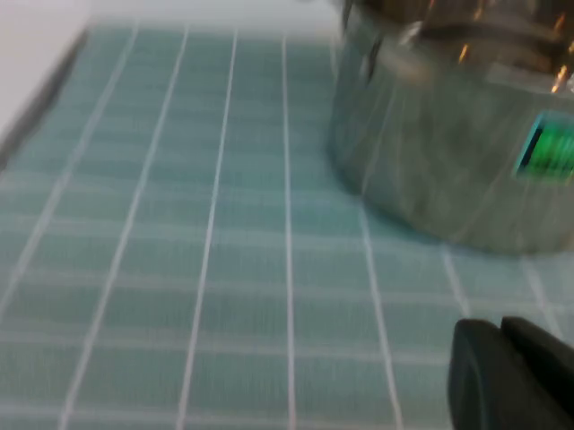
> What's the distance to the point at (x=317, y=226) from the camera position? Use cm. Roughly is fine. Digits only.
37
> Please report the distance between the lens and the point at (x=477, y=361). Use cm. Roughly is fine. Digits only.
9
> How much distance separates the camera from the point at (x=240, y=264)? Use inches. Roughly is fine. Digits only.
13
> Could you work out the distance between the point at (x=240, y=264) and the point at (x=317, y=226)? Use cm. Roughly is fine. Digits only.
6
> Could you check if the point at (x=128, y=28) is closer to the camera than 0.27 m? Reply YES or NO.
NO
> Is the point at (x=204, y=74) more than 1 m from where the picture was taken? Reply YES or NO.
NO
